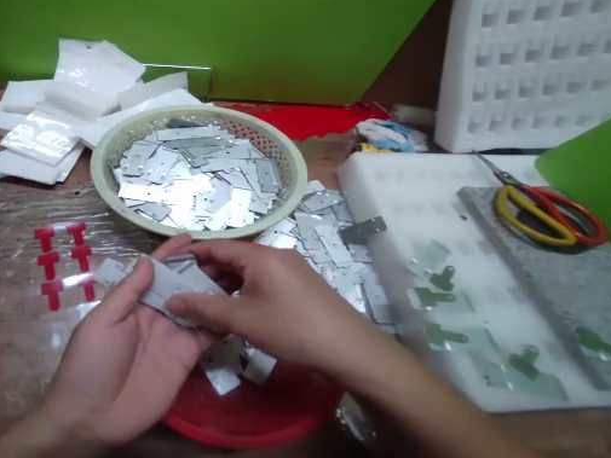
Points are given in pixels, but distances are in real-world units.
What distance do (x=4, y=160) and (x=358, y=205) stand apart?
0.45 metres

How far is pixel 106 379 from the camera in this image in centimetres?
22.8

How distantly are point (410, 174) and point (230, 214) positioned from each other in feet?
0.80

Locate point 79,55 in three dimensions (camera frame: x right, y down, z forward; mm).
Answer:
(-287, -294, 397)

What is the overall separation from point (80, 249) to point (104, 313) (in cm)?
20.0

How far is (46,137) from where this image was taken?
0.40 meters

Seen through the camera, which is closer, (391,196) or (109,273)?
(109,273)

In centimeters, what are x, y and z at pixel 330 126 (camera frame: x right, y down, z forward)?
(4.5, -22.1, 62.9)

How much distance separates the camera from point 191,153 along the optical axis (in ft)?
1.40

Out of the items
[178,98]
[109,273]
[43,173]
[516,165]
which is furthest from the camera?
[516,165]

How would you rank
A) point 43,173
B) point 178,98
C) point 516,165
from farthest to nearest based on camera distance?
point 516,165, point 178,98, point 43,173

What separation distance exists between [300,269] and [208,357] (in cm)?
19.7

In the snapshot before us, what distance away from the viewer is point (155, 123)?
0.42 metres

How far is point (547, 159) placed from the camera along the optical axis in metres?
0.56

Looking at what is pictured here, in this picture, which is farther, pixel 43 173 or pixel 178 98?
pixel 178 98

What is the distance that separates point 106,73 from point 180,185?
23.2cm

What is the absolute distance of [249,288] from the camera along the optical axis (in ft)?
0.81

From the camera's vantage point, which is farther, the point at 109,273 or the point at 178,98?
the point at 178,98

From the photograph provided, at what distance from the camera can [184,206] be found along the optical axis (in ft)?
1.31

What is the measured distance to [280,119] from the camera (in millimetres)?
597

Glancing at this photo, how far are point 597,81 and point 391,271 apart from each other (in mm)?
403

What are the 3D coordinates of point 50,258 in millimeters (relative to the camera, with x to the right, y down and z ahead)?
(-267, 49, 376)

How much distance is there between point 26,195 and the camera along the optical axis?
395mm
